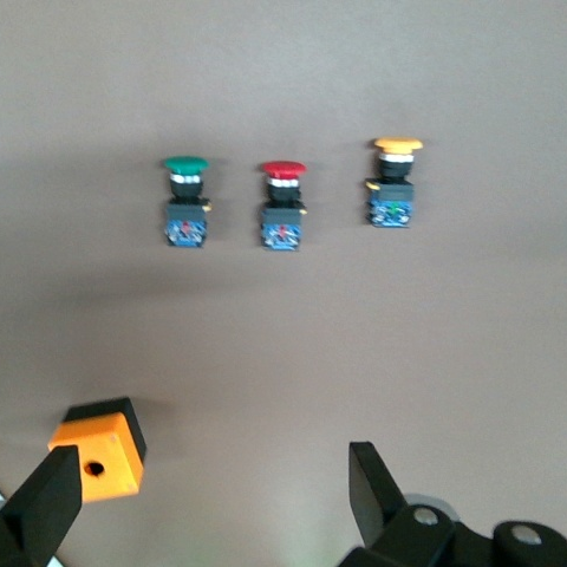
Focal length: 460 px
**Find the distance between the orange block and the camera.**
45.2 cm

**To get my fingers lined up with the small green-capped push button near (x=180, y=164), which way and how far do I move sideways?**
4.2 cm to the left

**How far are the tips of the gripper jaws from the red-capped button near (x=280, y=170)?**
28.0 cm

**Work out how far the small green-capped push button near (x=180, y=164) is from the camera's viewpoint.**
39.0 cm

**Please say if the orange block is on the left or right of the tool.**
left

